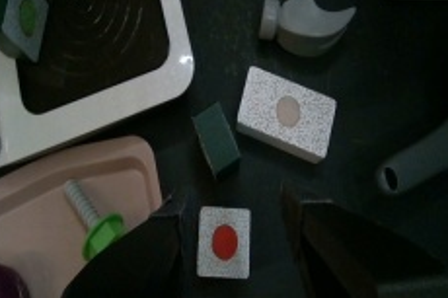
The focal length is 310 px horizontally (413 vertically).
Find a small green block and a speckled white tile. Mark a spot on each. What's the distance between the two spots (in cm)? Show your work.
Small green block: pixel (217, 141), depth: about 20.3 cm
Speckled white tile: pixel (295, 119), depth: about 21.6 cm
Gap across the image: about 5.6 cm
Depth gap = 21.6 - 20.3 = 1.3 cm
Distance = sqrt(gap across the image^2 + depth gap^2) = sqrt(5.6^2 + 1.3^2) = 5.7 cm
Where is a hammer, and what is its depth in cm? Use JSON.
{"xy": [304, 30], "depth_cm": 22.2}
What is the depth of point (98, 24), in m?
0.215
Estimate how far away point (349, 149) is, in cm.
23.1
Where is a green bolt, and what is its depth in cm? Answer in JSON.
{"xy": [102, 232], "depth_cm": 19.5}
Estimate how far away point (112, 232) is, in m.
0.196
